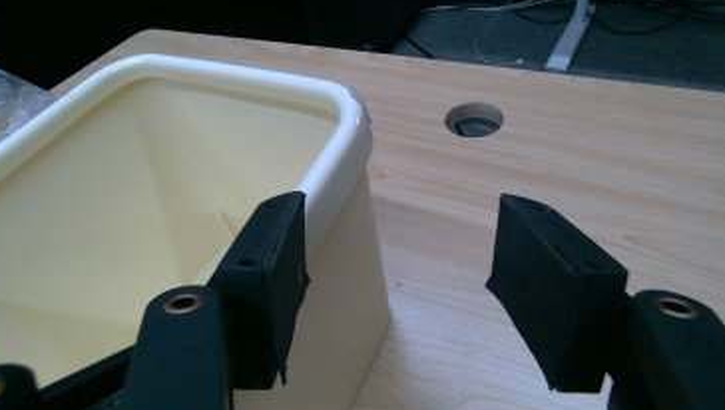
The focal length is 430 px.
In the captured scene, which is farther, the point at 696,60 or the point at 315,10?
the point at 315,10

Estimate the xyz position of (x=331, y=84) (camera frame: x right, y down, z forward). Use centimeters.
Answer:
(-1.2, -4.8, 17.0)

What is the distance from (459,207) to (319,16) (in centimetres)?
156.0

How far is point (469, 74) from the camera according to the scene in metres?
0.425

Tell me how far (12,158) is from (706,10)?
2072 mm

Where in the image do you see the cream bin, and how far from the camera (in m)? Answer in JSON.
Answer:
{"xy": [130, 188], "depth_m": 0.246}

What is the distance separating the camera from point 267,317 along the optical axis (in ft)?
0.242

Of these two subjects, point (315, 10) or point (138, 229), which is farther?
point (315, 10)

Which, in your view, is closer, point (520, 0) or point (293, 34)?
point (293, 34)

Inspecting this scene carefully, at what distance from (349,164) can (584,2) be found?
5.766 feet

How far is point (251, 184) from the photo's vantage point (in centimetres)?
25.3

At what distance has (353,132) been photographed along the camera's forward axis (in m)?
0.154

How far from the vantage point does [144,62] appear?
222mm

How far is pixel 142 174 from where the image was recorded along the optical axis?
0.819 feet

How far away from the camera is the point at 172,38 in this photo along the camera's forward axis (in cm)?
61.2

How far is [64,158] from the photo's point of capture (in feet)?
0.703

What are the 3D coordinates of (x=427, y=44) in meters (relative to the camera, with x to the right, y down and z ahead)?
(0.261, -0.645, 1.724)

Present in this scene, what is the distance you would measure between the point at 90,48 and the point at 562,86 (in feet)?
3.634
